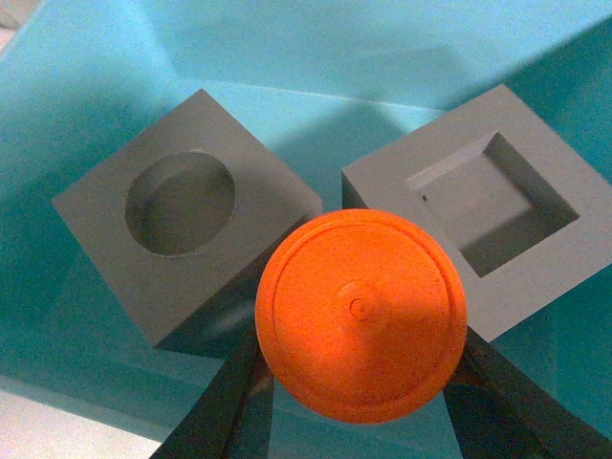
The actual distance between the orange cylinder at (361, 316) and pixel (227, 225) is close to 9.4 cm.
The camera is separated from the orange cylinder at (361, 316) by 8.4 cm.
distance from pixel (216, 375) to pixel (364, 294) is roughly 3.6 cm
Seen from the camera, pixel (251, 250) lies further off than pixel (364, 294) by about 7.2 cm.
